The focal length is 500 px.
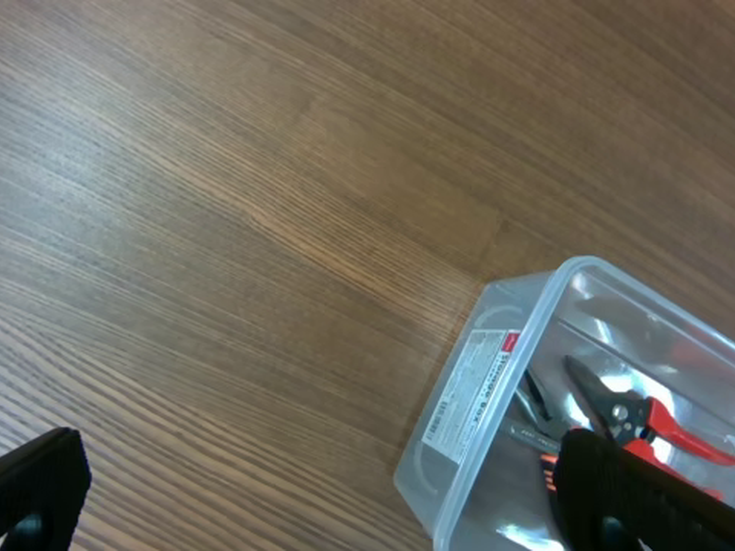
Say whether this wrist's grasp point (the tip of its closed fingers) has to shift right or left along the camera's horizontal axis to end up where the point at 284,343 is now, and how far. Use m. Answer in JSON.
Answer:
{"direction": "left", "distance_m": 0.046}

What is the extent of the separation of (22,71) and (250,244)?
0.17 m

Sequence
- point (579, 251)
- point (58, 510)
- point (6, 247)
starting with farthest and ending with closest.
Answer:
1. point (579, 251)
2. point (6, 247)
3. point (58, 510)

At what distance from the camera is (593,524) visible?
0.286 feet

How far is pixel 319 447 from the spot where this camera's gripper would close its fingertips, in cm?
24.8

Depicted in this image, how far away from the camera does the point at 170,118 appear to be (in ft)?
1.02

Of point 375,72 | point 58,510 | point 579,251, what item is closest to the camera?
point 58,510

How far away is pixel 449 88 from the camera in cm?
37.1

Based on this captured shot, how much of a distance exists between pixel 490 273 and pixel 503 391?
0.431 ft

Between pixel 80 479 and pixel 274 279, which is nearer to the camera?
pixel 80 479

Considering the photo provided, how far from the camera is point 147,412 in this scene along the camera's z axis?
29.8 centimetres

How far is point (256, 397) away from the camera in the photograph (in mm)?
318

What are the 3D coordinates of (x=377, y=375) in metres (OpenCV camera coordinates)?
(0.006, 0.069, 0.343)

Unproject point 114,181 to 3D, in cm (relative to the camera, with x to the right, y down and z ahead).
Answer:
(-15.9, -5.9, 29.9)

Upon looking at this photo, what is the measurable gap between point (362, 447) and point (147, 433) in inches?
5.49

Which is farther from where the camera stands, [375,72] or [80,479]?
[375,72]

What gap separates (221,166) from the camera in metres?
0.32

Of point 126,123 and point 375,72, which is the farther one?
point 375,72

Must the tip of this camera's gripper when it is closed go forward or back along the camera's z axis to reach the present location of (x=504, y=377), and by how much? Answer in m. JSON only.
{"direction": "forward", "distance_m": 0.167}

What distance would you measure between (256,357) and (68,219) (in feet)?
0.47

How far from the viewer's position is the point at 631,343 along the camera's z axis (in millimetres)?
397

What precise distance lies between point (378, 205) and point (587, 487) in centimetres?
27.6

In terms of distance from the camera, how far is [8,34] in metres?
0.29

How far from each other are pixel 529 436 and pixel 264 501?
0.637ft

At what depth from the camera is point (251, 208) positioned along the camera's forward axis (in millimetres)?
323

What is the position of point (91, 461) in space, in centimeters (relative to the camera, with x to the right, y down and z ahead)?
(-16.8, 11.3, 28.7)

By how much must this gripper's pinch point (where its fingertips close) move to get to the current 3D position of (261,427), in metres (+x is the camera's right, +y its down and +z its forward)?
(-0.060, 0.065, 0.223)
